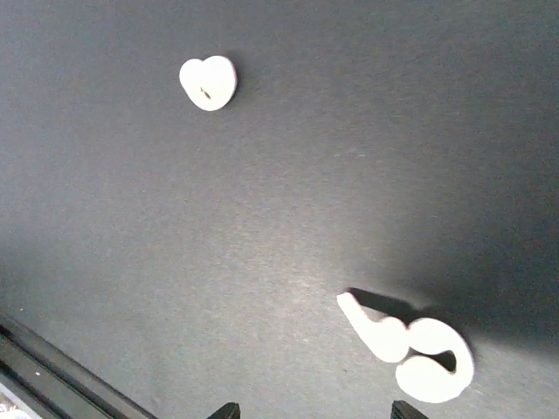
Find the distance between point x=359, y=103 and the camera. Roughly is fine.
143 millimetres
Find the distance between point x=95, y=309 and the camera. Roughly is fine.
241 millimetres
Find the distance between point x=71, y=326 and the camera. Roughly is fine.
257 millimetres
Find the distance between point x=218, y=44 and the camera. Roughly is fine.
175 millimetres
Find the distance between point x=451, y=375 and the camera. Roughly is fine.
131 millimetres
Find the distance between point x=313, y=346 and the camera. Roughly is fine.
162 millimetres
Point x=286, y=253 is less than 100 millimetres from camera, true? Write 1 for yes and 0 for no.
0
